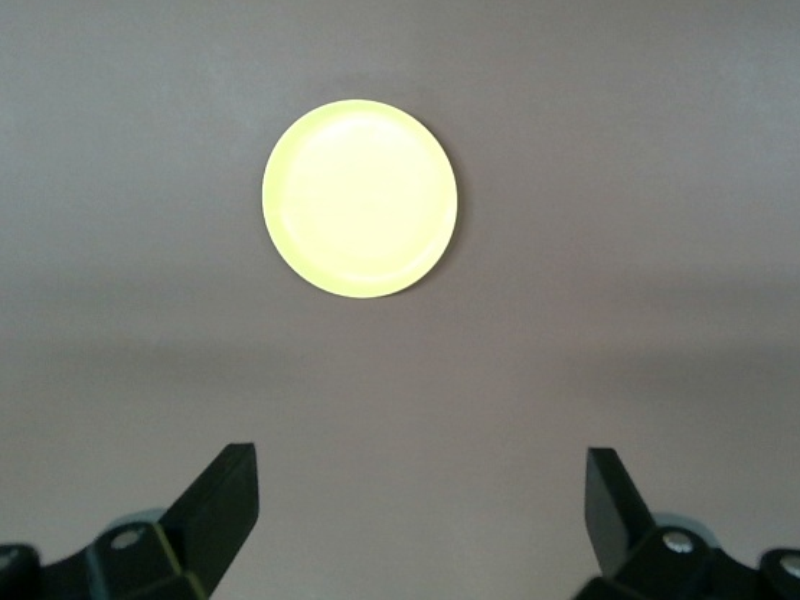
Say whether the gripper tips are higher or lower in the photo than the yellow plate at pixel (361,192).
lower
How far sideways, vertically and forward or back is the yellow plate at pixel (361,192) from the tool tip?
0.085 m to the left, 0.077 m up and 0.383 m forward
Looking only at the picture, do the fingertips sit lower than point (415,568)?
no
